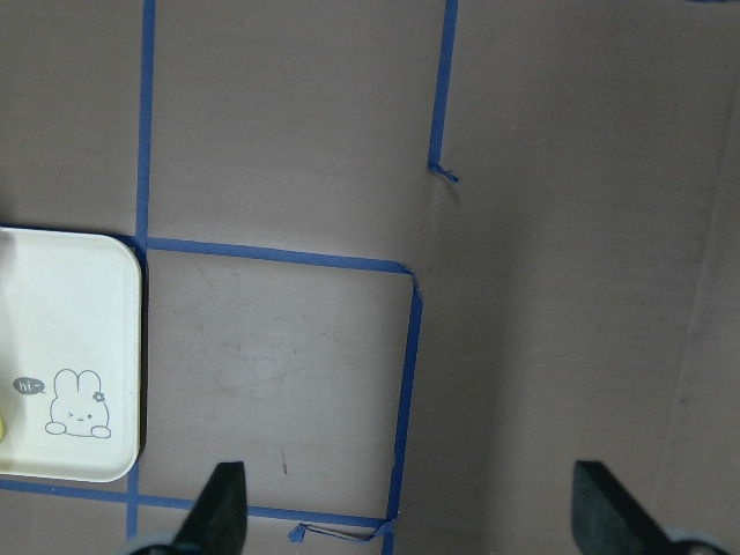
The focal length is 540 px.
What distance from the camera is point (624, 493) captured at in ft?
0.415

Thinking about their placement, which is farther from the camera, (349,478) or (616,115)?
(349,478)

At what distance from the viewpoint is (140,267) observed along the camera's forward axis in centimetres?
45.6

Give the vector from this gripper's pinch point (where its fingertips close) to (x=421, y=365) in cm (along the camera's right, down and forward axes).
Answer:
(3.0, 1.8, 31.1)

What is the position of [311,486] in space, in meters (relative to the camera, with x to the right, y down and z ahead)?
(-0.056, 0.189, 0.491)

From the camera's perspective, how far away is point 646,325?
1.521ft

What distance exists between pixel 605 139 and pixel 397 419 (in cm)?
29.6

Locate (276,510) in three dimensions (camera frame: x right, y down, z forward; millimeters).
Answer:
(-88, 213, 494)

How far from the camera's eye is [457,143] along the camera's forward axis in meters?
0.441

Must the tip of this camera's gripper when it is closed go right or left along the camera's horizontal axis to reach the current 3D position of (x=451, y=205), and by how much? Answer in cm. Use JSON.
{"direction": "right", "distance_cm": 5.3}

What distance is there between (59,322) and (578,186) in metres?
0.459

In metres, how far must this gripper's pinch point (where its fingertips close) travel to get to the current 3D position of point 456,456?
0.346

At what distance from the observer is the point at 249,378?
0.475 meters

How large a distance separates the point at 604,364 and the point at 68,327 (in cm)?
46.9

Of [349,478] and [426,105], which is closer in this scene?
[426,105]

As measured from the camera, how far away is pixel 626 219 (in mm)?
449

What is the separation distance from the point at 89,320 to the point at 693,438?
545 millimetres

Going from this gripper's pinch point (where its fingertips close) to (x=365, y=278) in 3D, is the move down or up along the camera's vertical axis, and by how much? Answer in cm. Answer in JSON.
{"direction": "up", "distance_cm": 5.9}

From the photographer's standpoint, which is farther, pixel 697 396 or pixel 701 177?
pixel 697 396

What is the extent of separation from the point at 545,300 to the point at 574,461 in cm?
15.3

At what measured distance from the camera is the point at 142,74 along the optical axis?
43.5cm

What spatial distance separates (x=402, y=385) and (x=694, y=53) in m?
0.362

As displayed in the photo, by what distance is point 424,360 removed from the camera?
47.1 centimetres

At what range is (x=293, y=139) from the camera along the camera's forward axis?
0.442 meters

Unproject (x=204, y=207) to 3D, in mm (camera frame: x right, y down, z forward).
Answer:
(-142, -61, 451)
